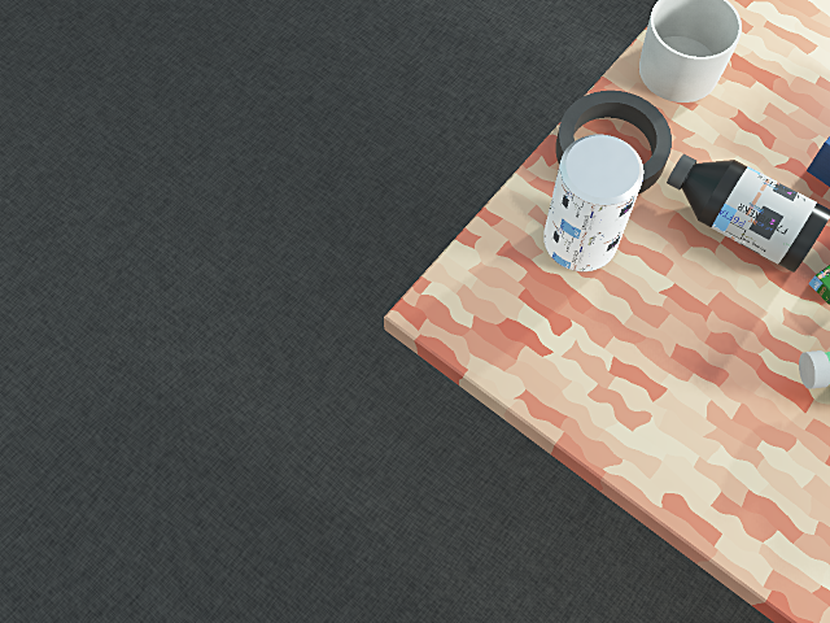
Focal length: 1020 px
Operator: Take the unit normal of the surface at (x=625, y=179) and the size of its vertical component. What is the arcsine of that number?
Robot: 90°
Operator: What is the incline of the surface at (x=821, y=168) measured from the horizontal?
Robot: 90°
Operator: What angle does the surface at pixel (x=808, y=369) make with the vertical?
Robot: 2°
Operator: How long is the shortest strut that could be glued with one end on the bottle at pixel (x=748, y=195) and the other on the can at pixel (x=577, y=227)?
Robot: 5.5 centimeters
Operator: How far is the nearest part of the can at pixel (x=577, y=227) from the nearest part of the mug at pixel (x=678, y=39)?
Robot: 14.4 centimeters
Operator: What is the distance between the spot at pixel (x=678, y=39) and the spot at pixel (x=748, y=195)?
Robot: 21.9 centimeters
